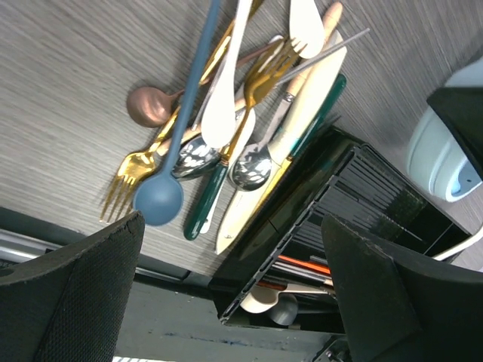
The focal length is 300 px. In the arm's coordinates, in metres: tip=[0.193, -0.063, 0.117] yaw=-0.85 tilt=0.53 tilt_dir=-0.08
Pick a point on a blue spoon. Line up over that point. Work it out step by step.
Blue spoon: pixel (158, 200)
Going straight down, the gripper lands at: (186, 148)
Gap right in the picture ≈ -0.026 m
Gap up in the picture ≈ -0.040 m
Picture right, in the arm's axes = (cos(yaw), sin(yaw)) = (cos(-0.85), sin(-0.85)) = (0.660, -0.751)
Picture up, in the arm's axes = (-sin(yaw), cos(yaw)) = (0.751, 0.660)
Move = gap right · picture right + gap up · picture up = -0.026 · (0.660, -0.751) + (-0.040) · (0.751, 0.660) = (-0.047, -0.007) m
Goal = tip + move = (0.193, -0.063) + (-0.047, -0.007) = (0.146, -0.070) m
Length of the move = √((-0.047)² + (-0.007)²) = 0.048 m
Already lined up (within 0.02 m)? 0.048 ≥ 0.02, so no
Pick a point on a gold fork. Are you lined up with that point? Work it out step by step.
Gold fork: pixel (124, 177)
Going straight down, the gripper lands at: (186, 148)
Gap right in the picture ≈ -0.048 m
Gap up in the picture ≈ -0.019 m
Picture right, in the arm's axes = (cos(yaw), sin(yaw)) = (cos(-0.85), sin(-0.85)) = (0.660, -0.751)
Picture up, in the arm's axes = (-sin(yaw), cos(yaw)) = (0.751, 0.660)
Move = gap right · picture right + gap up · picture up = -0.048 · (0.660, -0.751) + (-0.019) · (0.751, 0.660) = (-0.046, 0.024) m
Goal = tip + move = (0.193, -0.063) + (-0.046, 0.024) = (0.147, -0.039) m
Length of the move = √((-0.046)² + 0.024²) = 0.052 m
Lined up (within 0.02 m)? 0.052 ≥ 0.02, so no
